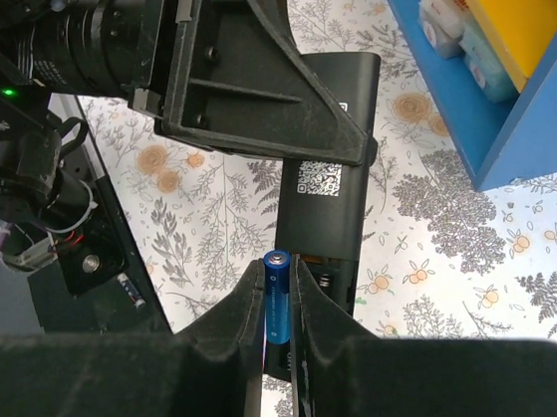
- More than 20 centimeters between the camera and the spot at pixel [168, 254]? Write 1 for yes and 0 for no.
- 1
- More than 100 centimeters between the camera and the spot at pixel [124, 317]? Write 1 for yes and 0 for no.
- 0
- More than 60 centimeters between the camera and the spot at pixel [34, 231]? Write 1 for yes and 0 for no.
- 0
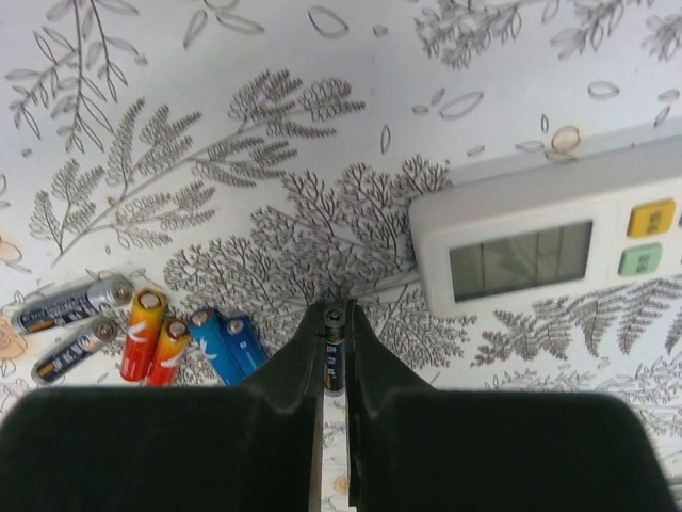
- More than 20 centimeters between the camera and the spot at pixel [317, 141]? Write 1 for yes and 0 for no.
- 0
- More than 30 centimeters between the camera and the spot at pixel [419, 229]? Write 1 for yes and 0 for no.
- 0
- More than 20 centimeters between the camera and the spot at pixel [461, 223]? Write 1 for yes and 0 for no.
- 0
